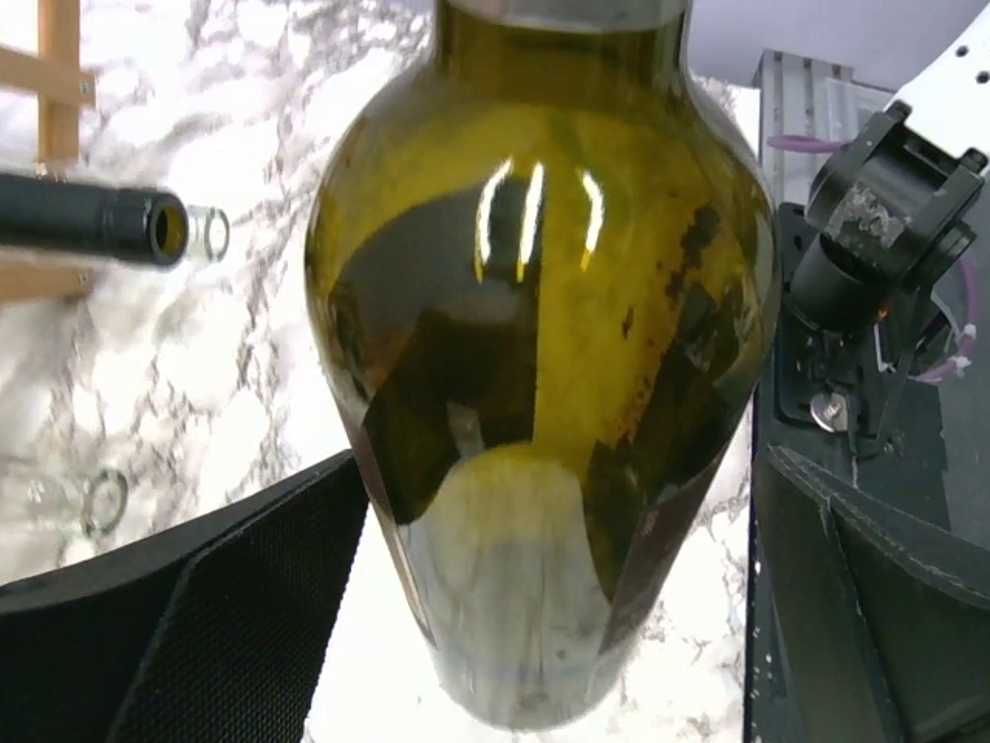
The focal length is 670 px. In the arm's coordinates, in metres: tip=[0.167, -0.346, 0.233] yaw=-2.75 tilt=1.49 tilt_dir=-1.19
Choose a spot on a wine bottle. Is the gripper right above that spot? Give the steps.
Wine bottle: pixel (543, 279)
Where the gripper would land: (559, 464)
Error right in the picture ≈ -0.008 m
Error up in the picture ≈ -0.016 m (as if seen from straight overhead; perspective puts the point's pixel above the landing spot)
Picture right, in the arm's axes = (cos(yaw), sin(yaw)) = (cos(-2.75), sin(-2.75)) = (-0.924, -0.382)
Picture up, in the arm's axes = (-sin(yaw), cos(yaw)) = (0.382, -0.924)
Move = error right × picture right + error up × picture up = -0.008 × (-0.924, -0.382) + (-0.016) × (0.382, -0.924) = (0.001, 0.018) m
New position = tip + move = (0.167, -0.346) + (0.001, 0.018) = (0.168, -0.328) m
Length of the move = √(0.001² + 0.018²) = 0.018 m
Lined up (within 0.02 m)? 0.018 < 0.02, so yes
